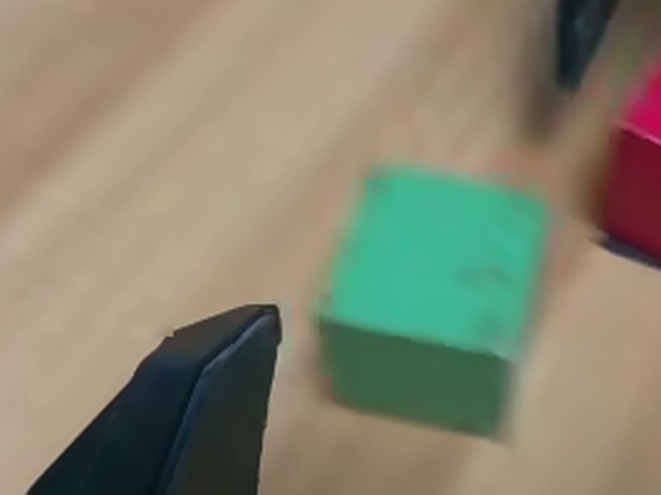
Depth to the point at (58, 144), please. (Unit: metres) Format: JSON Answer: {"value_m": 0.283}
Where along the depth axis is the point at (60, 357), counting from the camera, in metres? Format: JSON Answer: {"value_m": 0.242}
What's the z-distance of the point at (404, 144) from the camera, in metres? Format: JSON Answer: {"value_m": 0.268}
